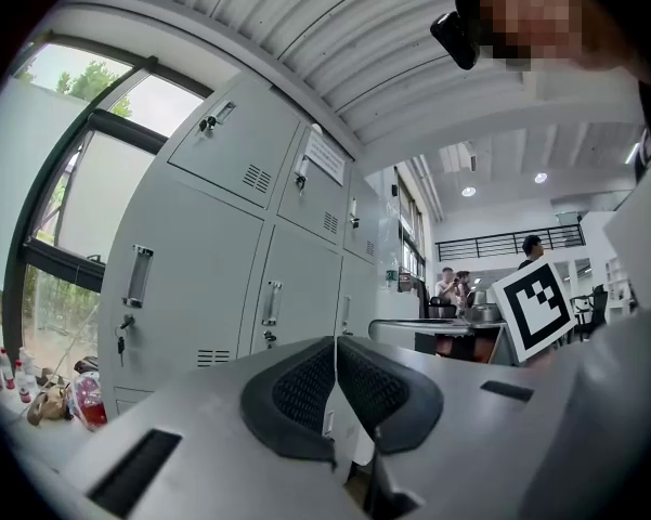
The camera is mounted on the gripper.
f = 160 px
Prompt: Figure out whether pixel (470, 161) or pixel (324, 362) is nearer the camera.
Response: Pixel (324, 362)

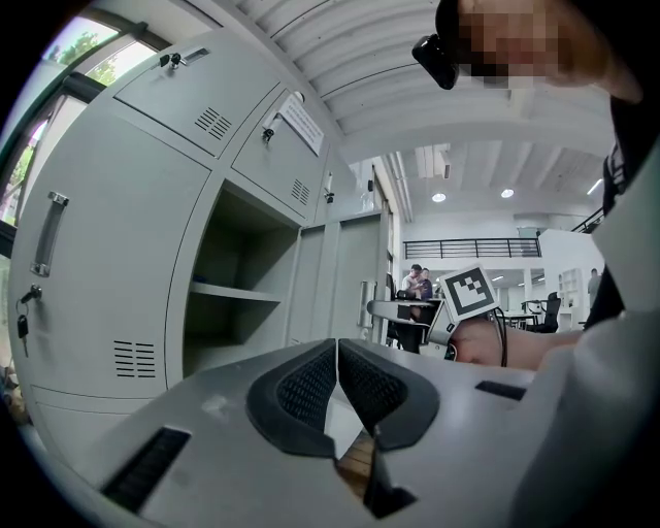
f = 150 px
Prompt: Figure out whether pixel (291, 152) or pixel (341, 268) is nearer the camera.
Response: Pixel (341, 268)

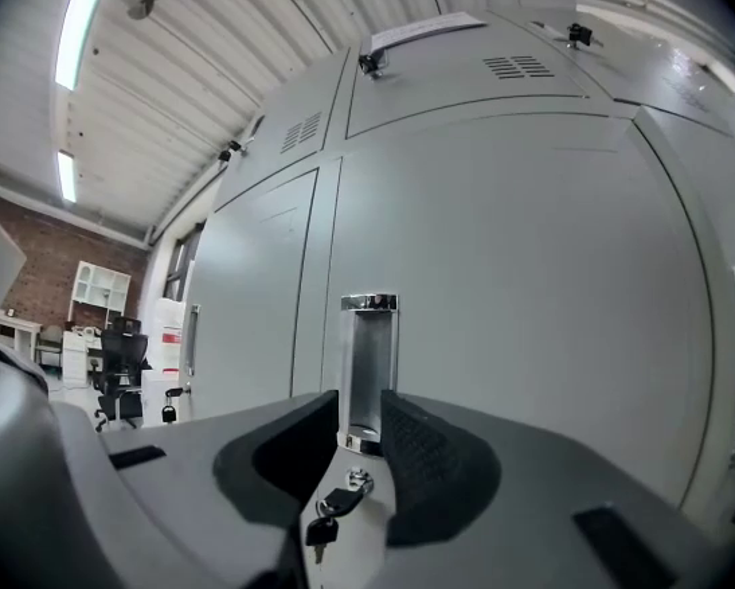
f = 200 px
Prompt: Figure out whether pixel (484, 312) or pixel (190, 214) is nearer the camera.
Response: Pixel (484, 312)

